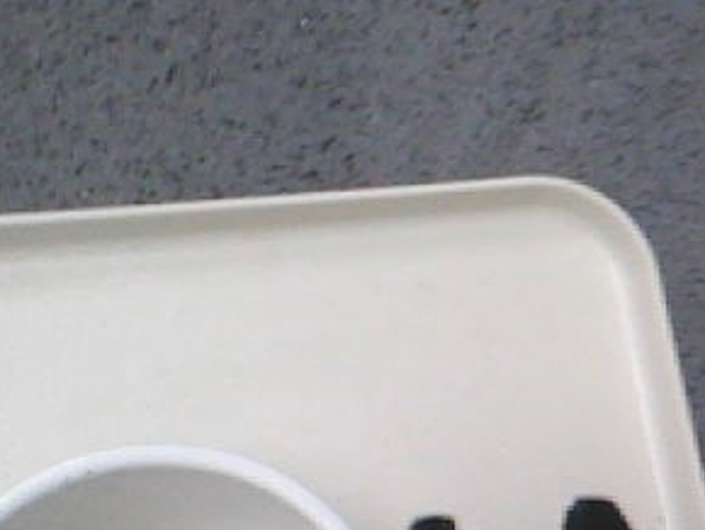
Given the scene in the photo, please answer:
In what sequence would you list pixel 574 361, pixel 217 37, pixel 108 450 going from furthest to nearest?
1. pixel 217 37
2. pixel 574 361
3. pixel 108 450

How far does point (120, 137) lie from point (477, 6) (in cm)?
12.2

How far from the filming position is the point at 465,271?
35.5 cm

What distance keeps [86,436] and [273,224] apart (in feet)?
0.250

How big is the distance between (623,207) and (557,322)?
4.7 cm

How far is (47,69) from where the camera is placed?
1.193 ft

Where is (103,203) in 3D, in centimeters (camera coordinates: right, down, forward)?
(-6.9, -1.7, 35.1)

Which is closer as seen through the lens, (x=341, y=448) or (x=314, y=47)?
(x=341, y=448)

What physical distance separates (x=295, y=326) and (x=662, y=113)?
5.63 inches

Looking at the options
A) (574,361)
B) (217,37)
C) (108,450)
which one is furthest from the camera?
(217,37)

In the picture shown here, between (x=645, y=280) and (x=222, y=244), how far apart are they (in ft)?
0.409

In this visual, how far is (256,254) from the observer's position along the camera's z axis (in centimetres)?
34.9

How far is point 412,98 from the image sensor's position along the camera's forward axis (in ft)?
1.235

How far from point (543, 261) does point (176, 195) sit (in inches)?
4.31

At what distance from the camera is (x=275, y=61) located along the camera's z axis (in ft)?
1.228

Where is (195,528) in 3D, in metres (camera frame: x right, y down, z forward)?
(-0.040, 0.069, 0.321)

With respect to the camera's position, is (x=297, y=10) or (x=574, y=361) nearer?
(x=574, y=361)

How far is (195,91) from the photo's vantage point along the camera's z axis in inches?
14.45

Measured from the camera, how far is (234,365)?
1.106 ft

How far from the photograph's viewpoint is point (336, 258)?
0.352m

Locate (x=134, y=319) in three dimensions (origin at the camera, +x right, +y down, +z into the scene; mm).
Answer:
(-59, 15, 339)

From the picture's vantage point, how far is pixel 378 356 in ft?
1.126

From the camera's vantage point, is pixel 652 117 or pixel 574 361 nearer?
pixel 574 361
